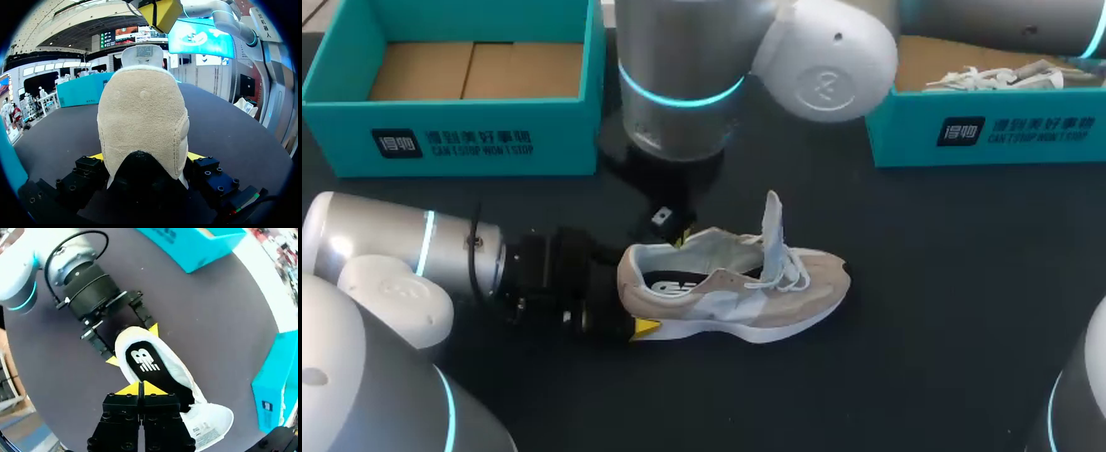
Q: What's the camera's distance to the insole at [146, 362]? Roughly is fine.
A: 23 centimetres.
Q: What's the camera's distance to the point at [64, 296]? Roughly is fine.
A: 27 centimetres.
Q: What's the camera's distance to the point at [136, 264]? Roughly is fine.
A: 29 centimetres.
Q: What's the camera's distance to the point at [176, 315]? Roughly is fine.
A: 29 centimetres.
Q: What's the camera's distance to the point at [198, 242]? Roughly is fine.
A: 19 centimetres.
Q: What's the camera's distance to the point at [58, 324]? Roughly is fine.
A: 26 centimetres.
